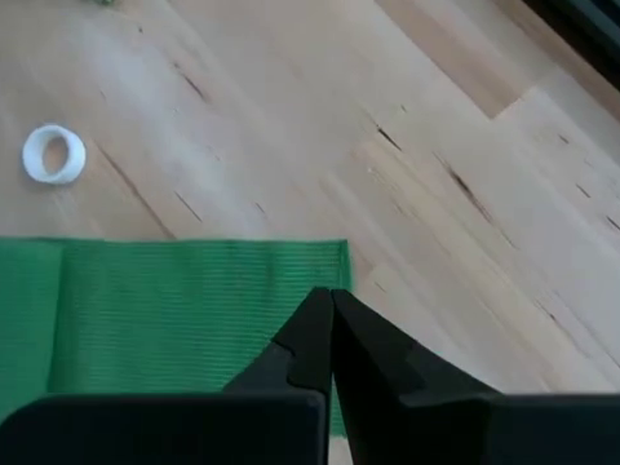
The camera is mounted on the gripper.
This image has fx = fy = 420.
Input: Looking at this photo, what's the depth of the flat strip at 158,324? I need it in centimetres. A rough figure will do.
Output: ~23 centimetres.
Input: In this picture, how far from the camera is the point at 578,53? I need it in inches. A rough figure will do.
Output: ~9 inches.
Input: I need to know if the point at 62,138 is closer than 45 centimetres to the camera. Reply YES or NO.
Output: YES.
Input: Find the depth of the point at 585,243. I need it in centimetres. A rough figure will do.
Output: ~21 centimetres.
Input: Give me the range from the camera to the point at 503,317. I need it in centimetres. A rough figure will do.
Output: ~21 centimetres.
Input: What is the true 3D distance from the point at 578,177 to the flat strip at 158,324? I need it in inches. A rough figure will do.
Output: ~9 inches.
